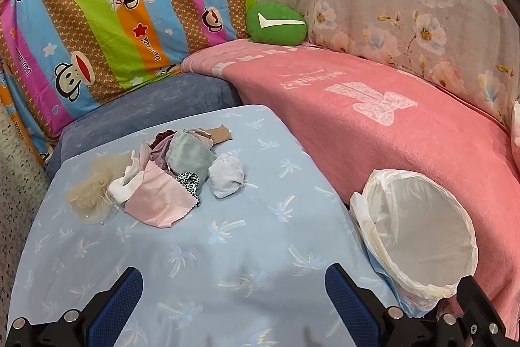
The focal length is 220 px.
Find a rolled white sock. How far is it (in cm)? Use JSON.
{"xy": [228, 176], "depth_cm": 34.2}
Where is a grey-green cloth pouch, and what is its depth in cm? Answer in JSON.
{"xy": [189, 156], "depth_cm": 38.3}
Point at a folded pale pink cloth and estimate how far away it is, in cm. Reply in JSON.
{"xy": [160, 201], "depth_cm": 33.5}
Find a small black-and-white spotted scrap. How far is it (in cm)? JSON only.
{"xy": [189, 182], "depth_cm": 36.2}
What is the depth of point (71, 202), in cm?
35.5
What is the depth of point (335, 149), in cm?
49.8
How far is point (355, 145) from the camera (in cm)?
44.0
